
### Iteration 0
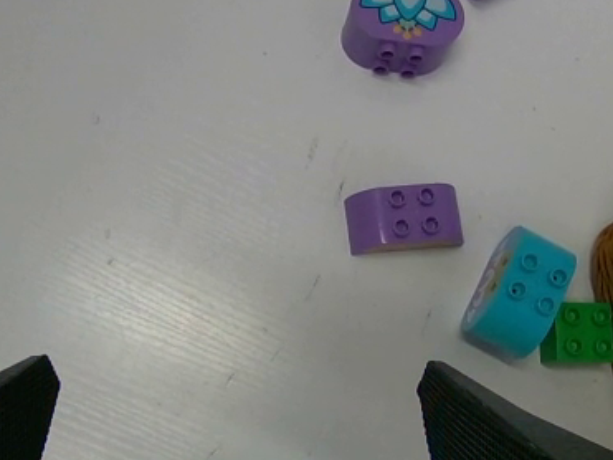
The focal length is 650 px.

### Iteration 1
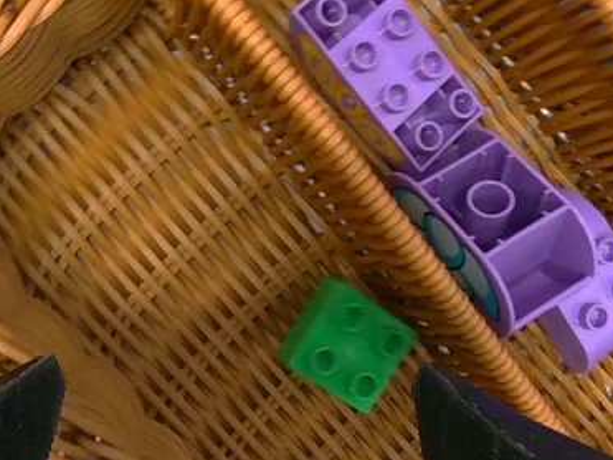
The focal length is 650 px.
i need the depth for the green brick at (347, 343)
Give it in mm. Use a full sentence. From the lens, the green brick at (347, 343) is about 198 mm away.
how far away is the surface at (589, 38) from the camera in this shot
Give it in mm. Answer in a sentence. The distance from the camera to the surface at (589, 38) comes out to 200 mm.
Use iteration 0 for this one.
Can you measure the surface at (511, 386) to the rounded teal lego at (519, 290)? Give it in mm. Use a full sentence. A straight line from the surface at (511, 386) to the rounded teal lego at (519, 290) would be 58 mm long.
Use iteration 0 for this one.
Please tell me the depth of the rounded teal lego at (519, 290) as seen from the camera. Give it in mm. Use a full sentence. From the lens, the rounded teal lego at (519, 290) is about 323 mm away.
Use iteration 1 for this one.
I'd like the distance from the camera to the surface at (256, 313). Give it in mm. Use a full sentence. Looking through the camera, the surface at (256, 313) is about 208 mm away.
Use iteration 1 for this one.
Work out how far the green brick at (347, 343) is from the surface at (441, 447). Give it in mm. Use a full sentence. The 3D distance between the green brick at (347, 343) and the surface at (441, 447) comes to 74 mm.
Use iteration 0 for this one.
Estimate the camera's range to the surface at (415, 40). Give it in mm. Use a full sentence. From the lens, the surface at (415, 40) is about 362 mm away.
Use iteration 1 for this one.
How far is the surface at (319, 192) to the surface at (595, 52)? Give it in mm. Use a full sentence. The distance separating the surface at (319, 192) and the surface at (595, 52) is roughly 91 mm.
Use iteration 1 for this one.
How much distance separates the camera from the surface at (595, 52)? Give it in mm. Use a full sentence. The surface at (595, 52) lies at roughly 201 mm from the camera.
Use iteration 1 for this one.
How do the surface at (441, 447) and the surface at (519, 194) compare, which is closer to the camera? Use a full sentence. Out of the surface at (441, 447) and the surface at (519, 194), closest to the camera is the surface at (441, 447).
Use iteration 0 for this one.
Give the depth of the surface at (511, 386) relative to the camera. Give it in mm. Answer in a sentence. The distance from the camera to the surface at (511, 386) comes out to 346 mm.
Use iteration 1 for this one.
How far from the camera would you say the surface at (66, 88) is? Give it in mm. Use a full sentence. The surface at (66, 88) has a depth from the camera of 193 mm.
